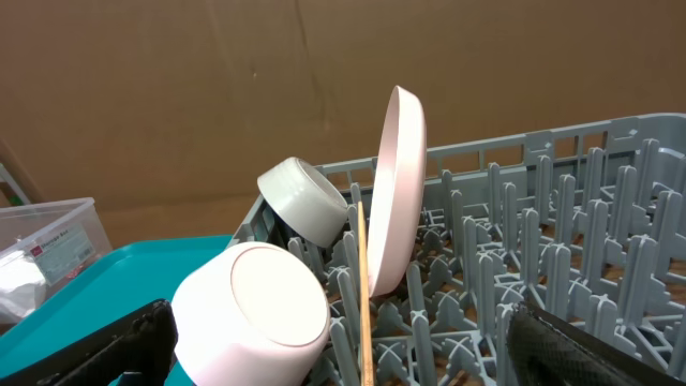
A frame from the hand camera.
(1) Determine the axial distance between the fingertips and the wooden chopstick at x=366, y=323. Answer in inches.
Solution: 4.8
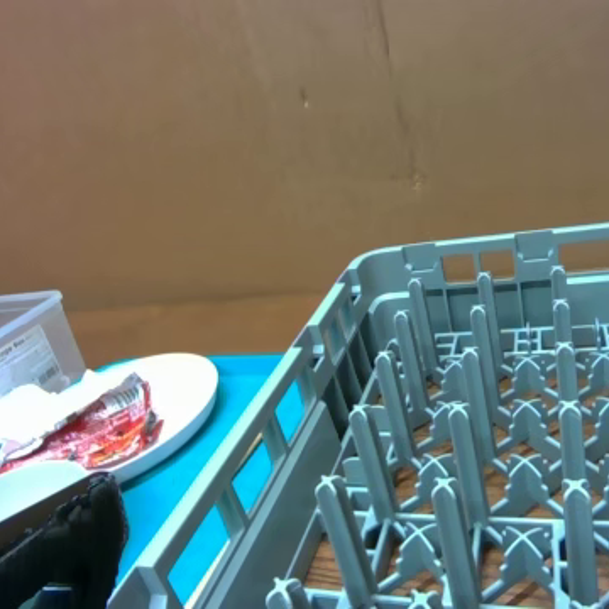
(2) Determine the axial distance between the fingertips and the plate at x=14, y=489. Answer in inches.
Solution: 8.4
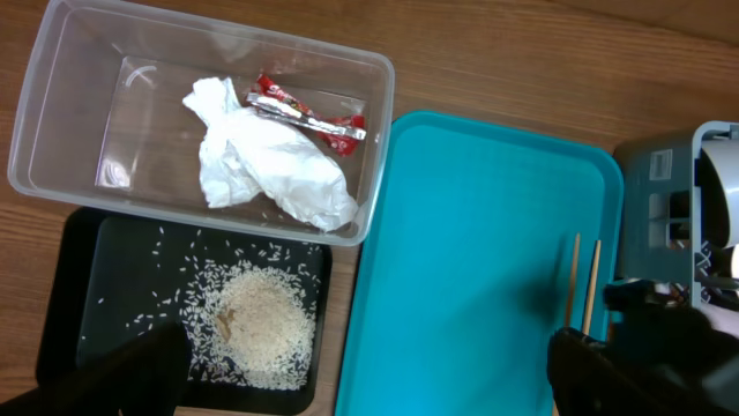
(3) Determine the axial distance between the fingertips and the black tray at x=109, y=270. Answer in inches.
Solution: 10.3
